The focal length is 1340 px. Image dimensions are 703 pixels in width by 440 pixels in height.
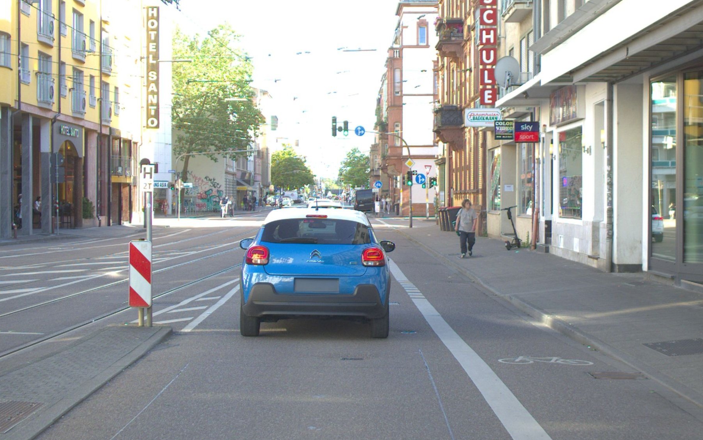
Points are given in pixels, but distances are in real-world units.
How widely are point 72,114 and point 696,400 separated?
52.1m

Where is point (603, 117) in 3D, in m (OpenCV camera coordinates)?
(5.33, -2.15, 28.32)

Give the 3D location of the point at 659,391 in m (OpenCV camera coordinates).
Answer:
(2.53, 1.40, 11.00)

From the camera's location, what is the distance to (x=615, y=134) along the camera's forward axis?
86.8 feet

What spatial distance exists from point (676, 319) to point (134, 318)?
6957 mm

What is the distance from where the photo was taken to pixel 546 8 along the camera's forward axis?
37166 mm

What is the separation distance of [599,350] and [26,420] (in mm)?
7265

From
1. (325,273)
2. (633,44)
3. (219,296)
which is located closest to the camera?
(325,273)

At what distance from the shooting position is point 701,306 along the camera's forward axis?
17749 mm

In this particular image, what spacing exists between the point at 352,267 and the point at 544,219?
24.0 m

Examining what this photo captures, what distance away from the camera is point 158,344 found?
1386cm

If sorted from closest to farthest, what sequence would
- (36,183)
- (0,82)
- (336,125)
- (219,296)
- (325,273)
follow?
(325,273) → (219,296) → (0,82) → (36,183) → (336,125)

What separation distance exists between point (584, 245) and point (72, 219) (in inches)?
1618

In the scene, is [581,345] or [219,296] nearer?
[581,345]

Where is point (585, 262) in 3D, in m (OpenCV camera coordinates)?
(5.03, 0.90, 28.74)

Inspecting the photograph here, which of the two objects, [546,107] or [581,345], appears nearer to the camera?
[581,345]

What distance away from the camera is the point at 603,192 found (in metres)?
28.3

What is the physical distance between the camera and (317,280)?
14.3 meters

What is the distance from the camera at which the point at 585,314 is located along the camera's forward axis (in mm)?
17821

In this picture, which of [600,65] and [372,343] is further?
[600,65]

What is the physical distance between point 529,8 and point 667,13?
21.2m

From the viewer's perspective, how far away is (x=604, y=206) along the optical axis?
28177 mm

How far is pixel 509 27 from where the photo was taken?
44037 millimetres
